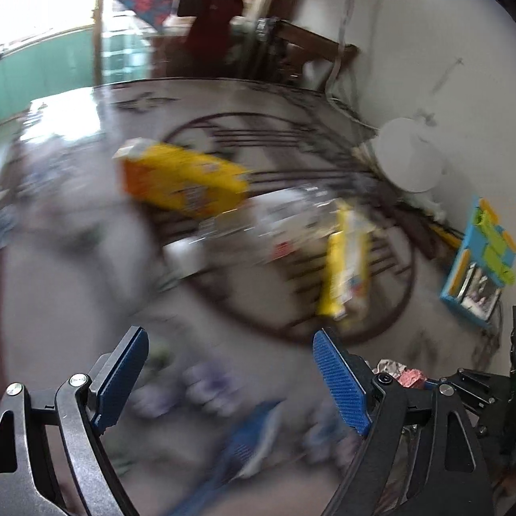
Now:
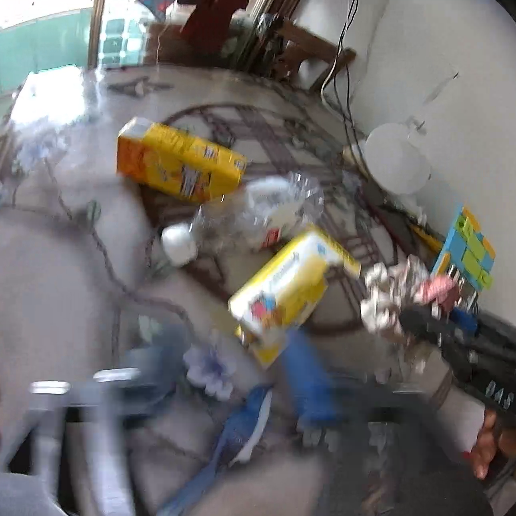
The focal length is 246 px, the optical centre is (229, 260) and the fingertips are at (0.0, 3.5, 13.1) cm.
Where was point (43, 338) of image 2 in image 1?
[50, 355]
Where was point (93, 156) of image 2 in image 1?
[99, 176]
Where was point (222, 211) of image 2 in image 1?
[227, 226]
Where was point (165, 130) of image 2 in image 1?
[165, 148]
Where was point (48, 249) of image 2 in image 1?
[56, 270]
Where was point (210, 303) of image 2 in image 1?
[215, 319]
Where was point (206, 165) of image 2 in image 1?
[207, 180]
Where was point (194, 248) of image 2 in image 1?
[199, 263]
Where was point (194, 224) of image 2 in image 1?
[199, 239]
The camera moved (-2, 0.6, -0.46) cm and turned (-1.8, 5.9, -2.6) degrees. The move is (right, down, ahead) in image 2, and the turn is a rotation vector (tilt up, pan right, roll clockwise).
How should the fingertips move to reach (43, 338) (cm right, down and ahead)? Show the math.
Match in image 1: (50, 355)
Lens distortion: too large to triangulate
Estimated depth ≈ 15.4 cm
Right of the camera ≈ -15.5 cm
Down from the camera ≈ 6.5 cm
Offset = (right, down, depth) - fingertips = (-15.5, 6.5, 15.4) - (0.0, 3.5, 13.1) = (-15.5, 3.0, 2.3) cm
Between the fingers? no
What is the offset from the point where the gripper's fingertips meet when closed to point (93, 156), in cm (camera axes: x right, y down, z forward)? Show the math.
Match in image 1: (99, 176)
Lens distortion: too large to triangulate
Estimated depth ≈ 24.9 cm
Right of the camera ≈ -16.7 cm
Down from the camera ≈ -12.8 cm
Offset = (right, down, depth) - fingertips = (-16.7, -12.8, 24.9) - (0.0, 3.5, 13.1) = (-16.7, -16.3, 11.8) cm
Between the fingers? no
